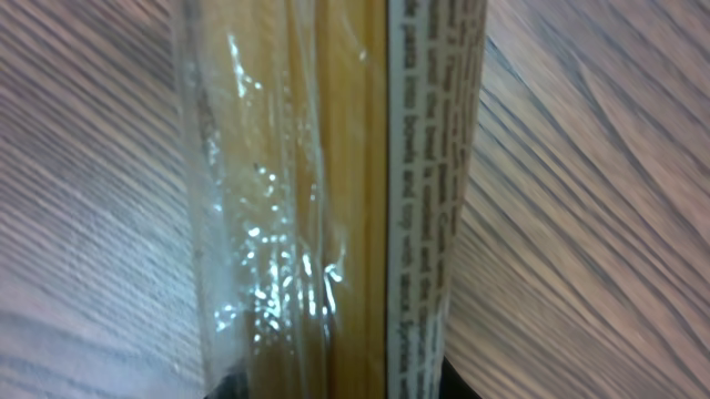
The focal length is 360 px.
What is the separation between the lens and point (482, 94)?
105 millimetres

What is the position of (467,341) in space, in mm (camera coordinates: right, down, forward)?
(42, 52, 129)

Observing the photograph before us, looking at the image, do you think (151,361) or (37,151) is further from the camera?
(151,361)

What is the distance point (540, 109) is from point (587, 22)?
0.026 meters

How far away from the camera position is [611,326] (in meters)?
0.129

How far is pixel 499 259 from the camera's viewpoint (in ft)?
0.394

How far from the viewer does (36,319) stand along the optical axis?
12.2 cm

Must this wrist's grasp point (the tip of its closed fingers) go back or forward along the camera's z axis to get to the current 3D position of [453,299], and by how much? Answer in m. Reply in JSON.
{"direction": "forward", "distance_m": 0.029}

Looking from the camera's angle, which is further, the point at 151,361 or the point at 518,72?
the point at 151,361

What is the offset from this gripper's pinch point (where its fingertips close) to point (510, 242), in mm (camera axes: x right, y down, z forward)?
(53, -20, 24)

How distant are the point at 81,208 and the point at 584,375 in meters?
0.185

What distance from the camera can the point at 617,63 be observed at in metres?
0.104

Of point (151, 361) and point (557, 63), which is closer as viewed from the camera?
point (557, 63)

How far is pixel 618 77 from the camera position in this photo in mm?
105

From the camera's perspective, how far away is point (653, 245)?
120 mm

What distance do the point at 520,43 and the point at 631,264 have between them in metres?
0.085

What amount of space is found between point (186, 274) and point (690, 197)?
0.167 m

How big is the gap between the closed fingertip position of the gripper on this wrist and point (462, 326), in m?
0.052

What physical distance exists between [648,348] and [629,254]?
0.041m

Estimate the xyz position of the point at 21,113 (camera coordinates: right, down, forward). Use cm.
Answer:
(-9.5, -2.4, 10.2)

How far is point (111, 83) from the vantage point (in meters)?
0.101

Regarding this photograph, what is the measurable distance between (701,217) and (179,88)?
17.0 centimetres

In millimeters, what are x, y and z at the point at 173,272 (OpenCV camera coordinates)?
(-59, 24, 118)

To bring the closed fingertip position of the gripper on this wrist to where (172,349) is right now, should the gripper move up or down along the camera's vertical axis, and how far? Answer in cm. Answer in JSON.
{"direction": "down", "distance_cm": 1.9}

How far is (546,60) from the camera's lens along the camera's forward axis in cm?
10.3
